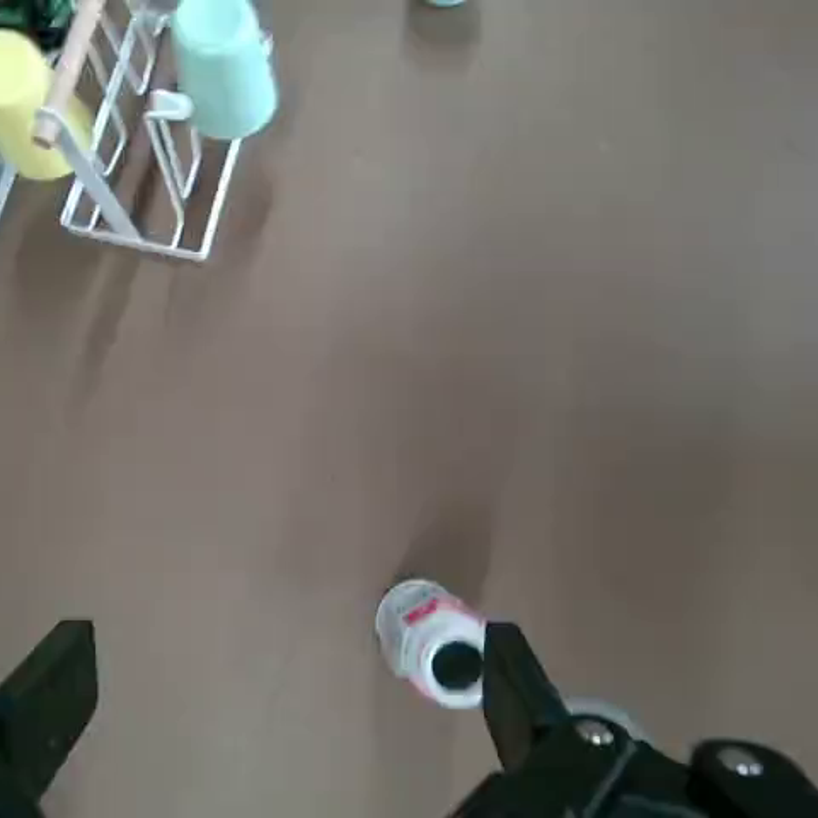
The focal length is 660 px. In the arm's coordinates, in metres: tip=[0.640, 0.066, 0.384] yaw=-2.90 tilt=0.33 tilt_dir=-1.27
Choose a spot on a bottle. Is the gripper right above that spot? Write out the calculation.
Bottle: pixel (433, 641)
Going straight down, the gripper lands at: (338, 578)
Error right in the image ≈ 0.054 m
Error up in the image ≈ -0.026 m
Image right, in the arm's axes = (cos(yaw), sin(yaw)) = (cos(-2.90), sin(-2.90)) = (-0.971, -0.239)
Image up, in the arm's axes = (-sin(yaw), cos(yaw)) = (0.239, -0.971)
Move = error right * image right + error up * image up = 0.054 * (-0.971, -0.239) + (-0.026) * (0.239, -0.971) = (-0.059, 0.012) m
Goal = tip + move = (0.640, 0.066) + (-0.059, 0.012) = (0.581, 0.078) m
Distance to move = sqrt((-0.059)^2 + 0.012^2) = 0.060 m
Lined up (within 0.02 m)? 0.060 >= 0.02, so no
